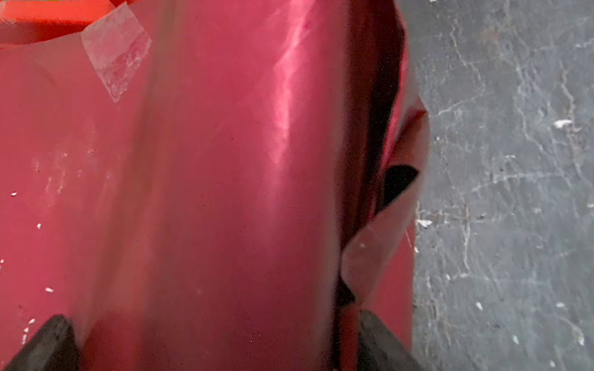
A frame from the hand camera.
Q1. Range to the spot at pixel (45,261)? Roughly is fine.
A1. 11 cm from the camera.

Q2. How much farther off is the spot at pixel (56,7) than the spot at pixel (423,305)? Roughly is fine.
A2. Just about 3 cm.

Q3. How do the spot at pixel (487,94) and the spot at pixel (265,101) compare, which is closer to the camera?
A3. the spot at pixel (265,101)

